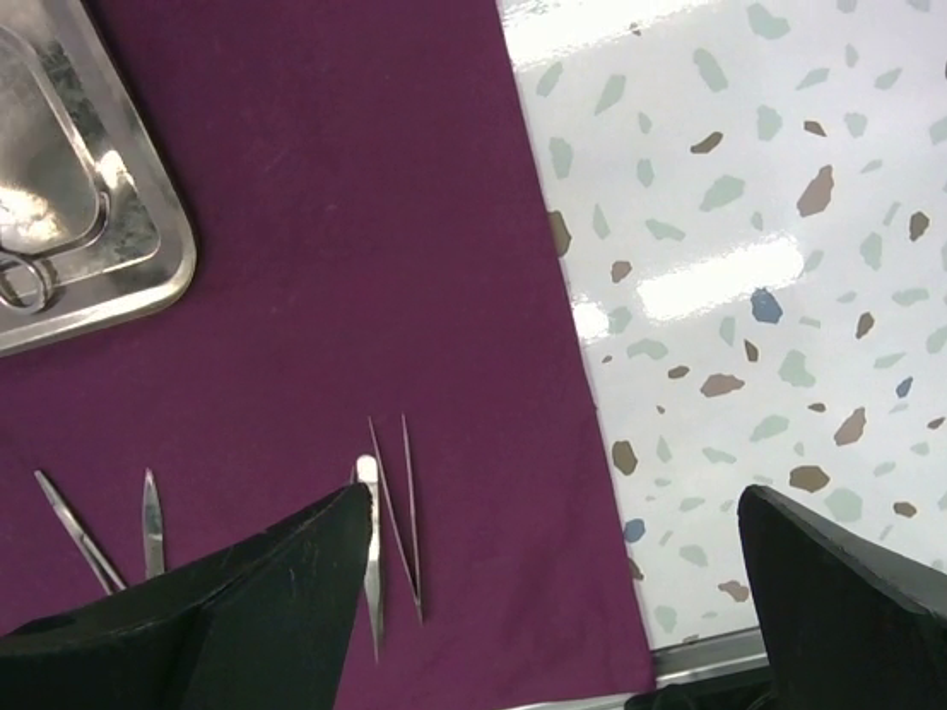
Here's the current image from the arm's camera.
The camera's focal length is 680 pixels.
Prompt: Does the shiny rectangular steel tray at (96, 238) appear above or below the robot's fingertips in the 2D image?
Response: above

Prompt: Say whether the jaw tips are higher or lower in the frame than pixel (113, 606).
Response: higher

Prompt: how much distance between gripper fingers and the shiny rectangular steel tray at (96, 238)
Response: 27.9cm

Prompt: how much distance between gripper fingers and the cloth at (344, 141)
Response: 21.5cm

